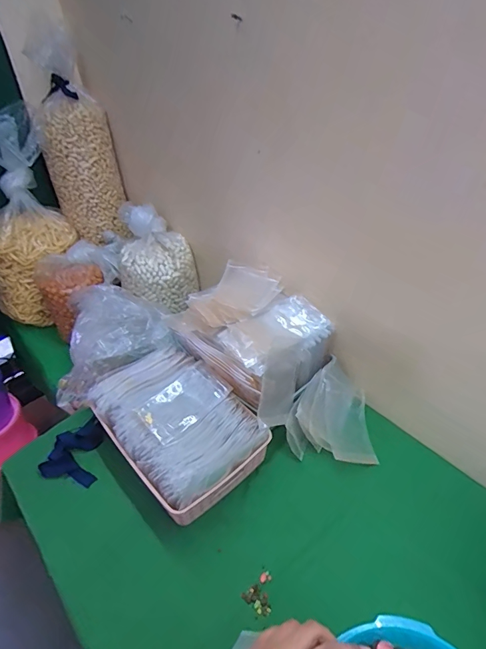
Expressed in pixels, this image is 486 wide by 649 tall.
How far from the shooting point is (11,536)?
4.503 ft

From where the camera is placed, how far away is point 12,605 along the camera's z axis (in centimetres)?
126.6

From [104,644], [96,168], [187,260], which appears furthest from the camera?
[96,168]

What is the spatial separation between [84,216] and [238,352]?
87.3 cm

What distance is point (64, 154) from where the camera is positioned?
4.162 ft

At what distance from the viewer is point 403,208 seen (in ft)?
2.605

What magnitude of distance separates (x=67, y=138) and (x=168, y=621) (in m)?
1.301

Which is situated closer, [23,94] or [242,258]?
[242,258]

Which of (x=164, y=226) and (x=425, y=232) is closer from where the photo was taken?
(x=425, y=232)

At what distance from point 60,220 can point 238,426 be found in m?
0.987

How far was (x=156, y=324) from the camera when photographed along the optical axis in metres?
1.011

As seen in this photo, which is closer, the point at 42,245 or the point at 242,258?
the point at 242,258

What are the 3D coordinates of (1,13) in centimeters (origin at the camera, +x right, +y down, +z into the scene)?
(-70.7, -91.0, 119.7)

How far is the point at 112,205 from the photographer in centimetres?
137.4

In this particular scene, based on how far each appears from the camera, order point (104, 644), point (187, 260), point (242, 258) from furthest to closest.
point (187, 260) > point (242, 258) > point (104, 644)

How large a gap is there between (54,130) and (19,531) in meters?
1.314

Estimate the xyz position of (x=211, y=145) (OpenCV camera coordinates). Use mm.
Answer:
(-78, -441, 1008)

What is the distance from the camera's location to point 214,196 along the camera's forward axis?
1.081 meters

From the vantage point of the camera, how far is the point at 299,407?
79.6 cm

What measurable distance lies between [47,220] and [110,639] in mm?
1145

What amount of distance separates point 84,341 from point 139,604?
56.7cm

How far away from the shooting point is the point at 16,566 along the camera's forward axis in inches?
51.80

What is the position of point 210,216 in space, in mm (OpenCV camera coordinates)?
(-90, -293, 1114)
